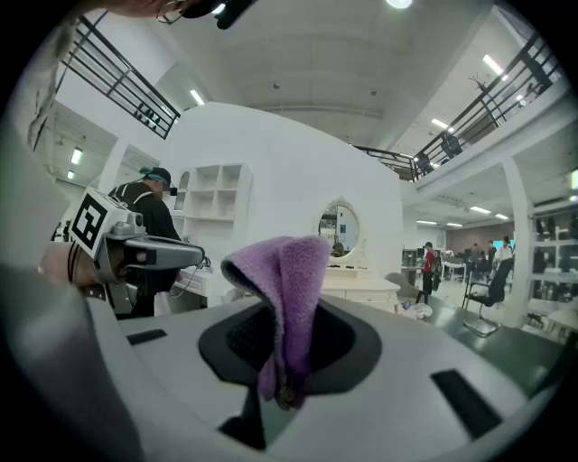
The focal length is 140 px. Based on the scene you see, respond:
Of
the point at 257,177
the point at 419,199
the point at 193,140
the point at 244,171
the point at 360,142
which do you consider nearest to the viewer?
the point at 244,171

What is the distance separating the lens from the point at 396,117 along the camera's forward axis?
2.853 metres

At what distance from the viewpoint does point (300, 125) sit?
1635mm

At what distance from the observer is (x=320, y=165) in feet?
4.967

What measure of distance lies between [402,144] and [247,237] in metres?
5.688

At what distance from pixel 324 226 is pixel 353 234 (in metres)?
0.333

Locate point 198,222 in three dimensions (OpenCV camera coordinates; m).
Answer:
(-1.269, -0.055, 1.587)

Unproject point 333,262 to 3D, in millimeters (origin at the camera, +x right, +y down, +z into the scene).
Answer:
(413, 370, 1359)

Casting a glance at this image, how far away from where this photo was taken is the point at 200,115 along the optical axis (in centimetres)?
189.2

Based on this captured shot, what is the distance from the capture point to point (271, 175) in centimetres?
156.3

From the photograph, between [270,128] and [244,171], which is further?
[270,128]

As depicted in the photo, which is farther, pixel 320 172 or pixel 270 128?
pixel 270 128

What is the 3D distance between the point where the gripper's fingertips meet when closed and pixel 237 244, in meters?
1.387

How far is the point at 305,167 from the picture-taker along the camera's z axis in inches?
60.13

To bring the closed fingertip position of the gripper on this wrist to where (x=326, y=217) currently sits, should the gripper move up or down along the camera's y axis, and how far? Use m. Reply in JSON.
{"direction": "up", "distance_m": 0.148}

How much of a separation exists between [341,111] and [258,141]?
415.9cm

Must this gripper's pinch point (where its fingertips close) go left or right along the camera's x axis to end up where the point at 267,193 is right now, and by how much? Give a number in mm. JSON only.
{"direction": "left", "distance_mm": 298}

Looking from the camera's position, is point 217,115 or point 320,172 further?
point 217,115

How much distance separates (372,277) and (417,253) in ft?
11.978

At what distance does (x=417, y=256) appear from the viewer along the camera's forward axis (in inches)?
130.57

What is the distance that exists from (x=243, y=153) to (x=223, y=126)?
77.9cm

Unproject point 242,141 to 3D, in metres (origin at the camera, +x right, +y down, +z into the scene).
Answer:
(-0.729, -1.212, 1.675)

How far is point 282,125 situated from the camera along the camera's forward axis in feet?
5.429

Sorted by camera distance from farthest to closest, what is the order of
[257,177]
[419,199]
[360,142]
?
[360,142], [419,199], [257,177]

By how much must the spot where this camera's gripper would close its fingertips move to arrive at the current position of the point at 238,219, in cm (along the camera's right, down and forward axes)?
(-57.6, -12.6, 127.1)

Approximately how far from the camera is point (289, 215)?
1.485 meters

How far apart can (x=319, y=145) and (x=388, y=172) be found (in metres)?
0.950
